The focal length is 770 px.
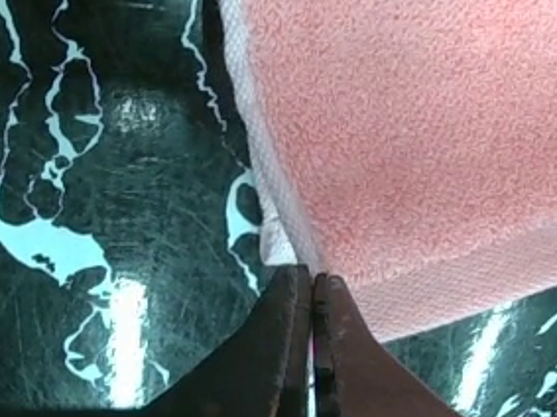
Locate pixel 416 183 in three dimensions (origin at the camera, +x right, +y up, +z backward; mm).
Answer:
(31, 6, -173)

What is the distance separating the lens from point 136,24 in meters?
0.156

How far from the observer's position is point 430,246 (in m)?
0.172

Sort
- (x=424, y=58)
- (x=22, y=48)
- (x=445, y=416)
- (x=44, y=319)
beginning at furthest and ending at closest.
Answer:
(x=44, y=319) → (x=424, y=58) → (x=22, y=48) → (x=445, y=416)

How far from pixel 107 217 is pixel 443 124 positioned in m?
0.081

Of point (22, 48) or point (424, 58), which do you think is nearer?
point (22, 48)

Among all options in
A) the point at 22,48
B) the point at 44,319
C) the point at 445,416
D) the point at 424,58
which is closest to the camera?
the point at 445,416

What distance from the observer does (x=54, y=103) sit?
0.160m

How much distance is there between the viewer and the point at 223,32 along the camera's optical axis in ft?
0.533

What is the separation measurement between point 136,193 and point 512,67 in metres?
0.094

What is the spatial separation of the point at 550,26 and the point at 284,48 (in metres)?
0.066

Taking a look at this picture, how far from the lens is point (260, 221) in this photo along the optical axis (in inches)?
7.79

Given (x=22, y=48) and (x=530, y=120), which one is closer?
(x=22, y=48)

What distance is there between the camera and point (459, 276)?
0.569ft

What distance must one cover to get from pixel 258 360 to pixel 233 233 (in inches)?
4.00

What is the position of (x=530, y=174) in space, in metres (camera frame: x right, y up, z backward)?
(0.062, 0.009, -0.186)

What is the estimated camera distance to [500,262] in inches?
7.05

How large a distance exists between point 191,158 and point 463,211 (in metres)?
0.064

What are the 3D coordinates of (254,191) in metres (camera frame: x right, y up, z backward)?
(-0.006, 0.004, -0.191)

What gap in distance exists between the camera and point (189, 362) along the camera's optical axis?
219mm

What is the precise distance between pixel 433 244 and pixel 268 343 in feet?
0.263

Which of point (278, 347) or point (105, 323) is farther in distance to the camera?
point (105, 323)

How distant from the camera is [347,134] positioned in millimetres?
171
